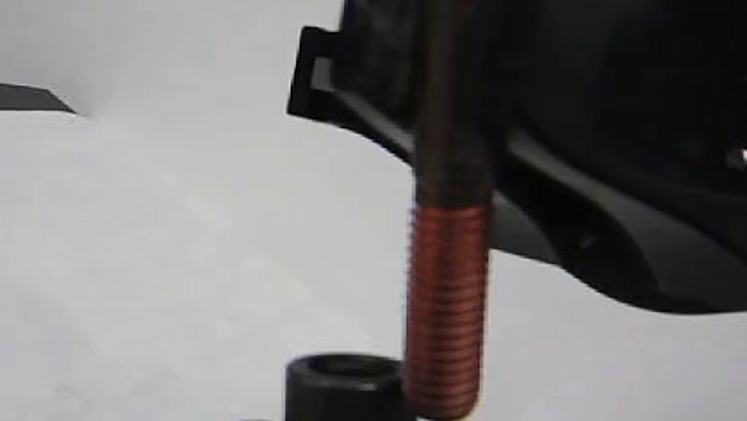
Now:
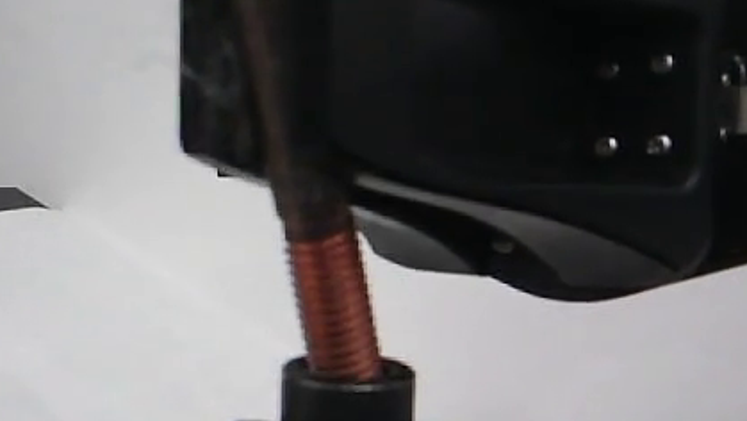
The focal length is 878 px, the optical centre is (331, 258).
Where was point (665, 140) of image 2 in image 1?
moved
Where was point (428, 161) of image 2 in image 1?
moved
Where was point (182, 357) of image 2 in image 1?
[198, 279]
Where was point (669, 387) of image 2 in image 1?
[678, 371]
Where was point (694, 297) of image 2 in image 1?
hidden
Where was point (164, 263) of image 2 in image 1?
[187, 184]
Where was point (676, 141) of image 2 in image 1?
moved
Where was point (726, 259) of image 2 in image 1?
moved
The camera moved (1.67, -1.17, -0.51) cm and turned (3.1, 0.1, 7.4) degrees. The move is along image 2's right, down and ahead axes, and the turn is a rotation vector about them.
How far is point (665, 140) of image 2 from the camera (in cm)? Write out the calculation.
Same point in image 1: it moved, so can't triangulate
Depth: about 12.9 cm
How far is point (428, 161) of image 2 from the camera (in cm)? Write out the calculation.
Same point in image 1: it moved, so can't triangulate
Depth: about 10.7 cm
